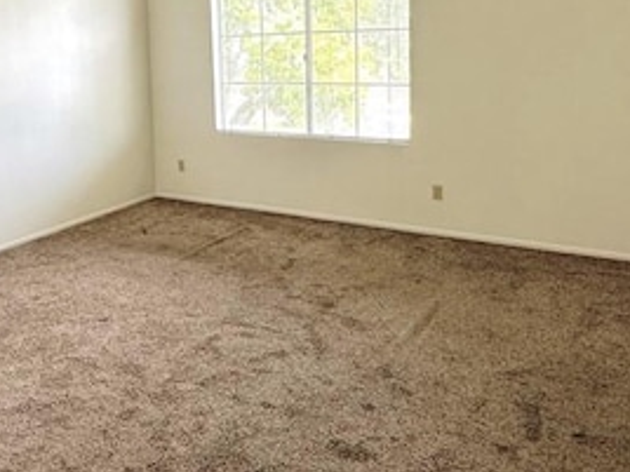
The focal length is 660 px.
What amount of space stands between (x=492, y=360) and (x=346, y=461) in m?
0.99

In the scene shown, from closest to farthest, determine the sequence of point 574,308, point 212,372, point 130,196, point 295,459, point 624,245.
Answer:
point 295,459
point 212,372
point 574,308
point 624,245
point 130,196

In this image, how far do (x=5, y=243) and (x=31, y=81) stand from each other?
119cm

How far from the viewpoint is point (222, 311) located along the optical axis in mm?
3620

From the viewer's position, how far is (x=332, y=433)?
2600 mm

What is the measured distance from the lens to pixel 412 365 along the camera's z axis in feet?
10.1

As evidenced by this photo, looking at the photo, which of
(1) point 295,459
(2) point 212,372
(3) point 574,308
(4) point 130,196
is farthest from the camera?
(4) point 130,196

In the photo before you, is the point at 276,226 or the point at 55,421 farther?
the point at 276,226

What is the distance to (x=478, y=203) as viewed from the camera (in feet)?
15.4

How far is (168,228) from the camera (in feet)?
16.6

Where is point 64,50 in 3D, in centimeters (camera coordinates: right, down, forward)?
(-195, -143, 473)

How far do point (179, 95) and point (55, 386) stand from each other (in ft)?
10.9

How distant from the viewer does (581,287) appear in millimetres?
3966

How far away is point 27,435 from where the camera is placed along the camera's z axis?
2525 millimetres

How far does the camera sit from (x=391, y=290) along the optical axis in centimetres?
391

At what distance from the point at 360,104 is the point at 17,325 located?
284cm

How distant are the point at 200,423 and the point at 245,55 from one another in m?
3.48

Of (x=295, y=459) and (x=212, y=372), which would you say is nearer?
(x=295, y=459)

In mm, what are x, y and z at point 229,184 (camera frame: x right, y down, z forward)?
(-763, -470, 5651)

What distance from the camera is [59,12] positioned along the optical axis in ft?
15.1

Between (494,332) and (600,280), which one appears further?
(600,280)

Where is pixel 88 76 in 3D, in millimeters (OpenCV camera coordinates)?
(-1848, -1291, 5002)

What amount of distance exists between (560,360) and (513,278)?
0.98 meters
